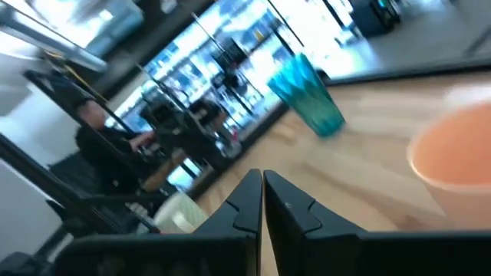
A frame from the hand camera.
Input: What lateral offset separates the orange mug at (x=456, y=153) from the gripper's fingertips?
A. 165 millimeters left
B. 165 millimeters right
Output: B
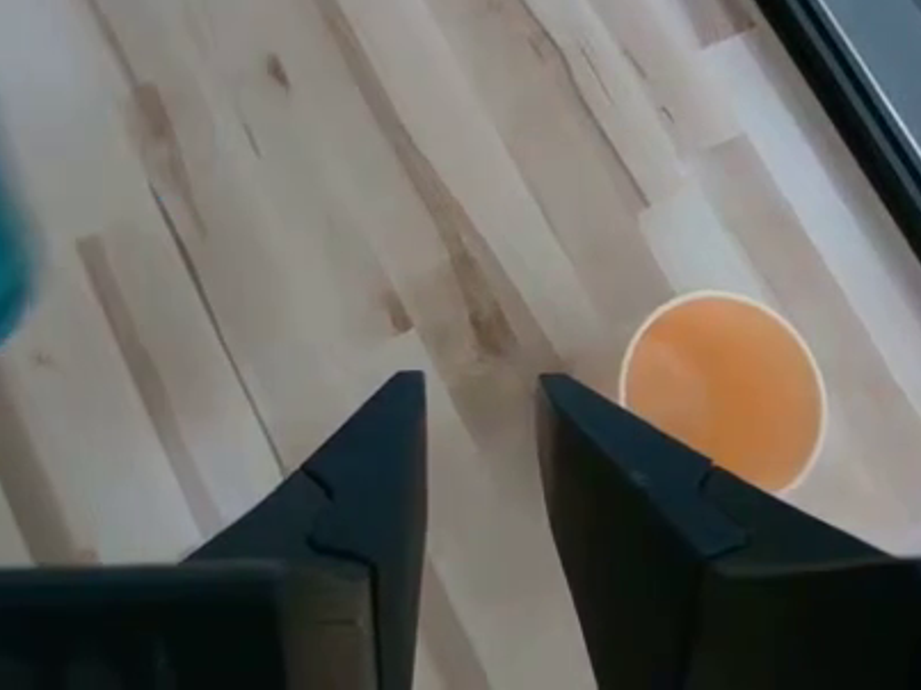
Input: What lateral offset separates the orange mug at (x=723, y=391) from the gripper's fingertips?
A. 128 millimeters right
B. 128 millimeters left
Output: A
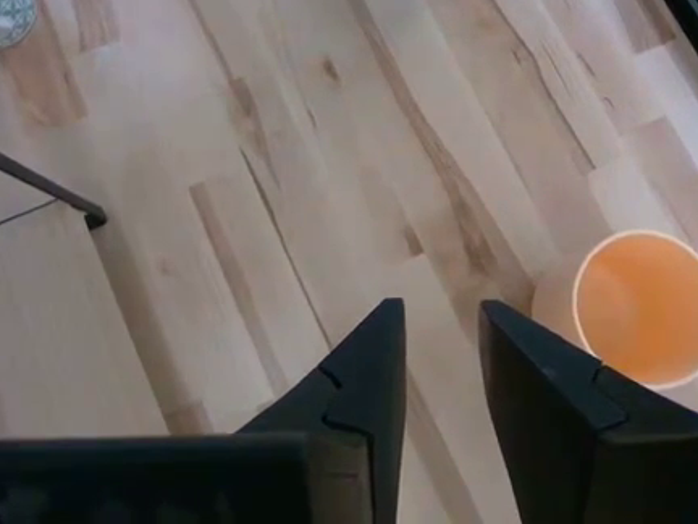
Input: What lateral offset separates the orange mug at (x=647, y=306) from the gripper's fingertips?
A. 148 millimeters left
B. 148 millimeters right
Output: B
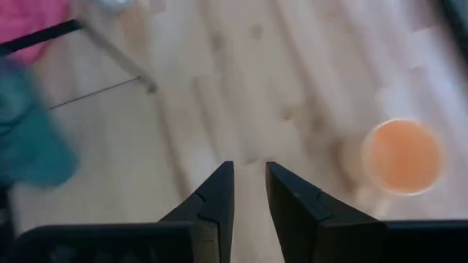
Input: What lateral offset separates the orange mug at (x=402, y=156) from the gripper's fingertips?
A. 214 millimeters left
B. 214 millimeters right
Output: B
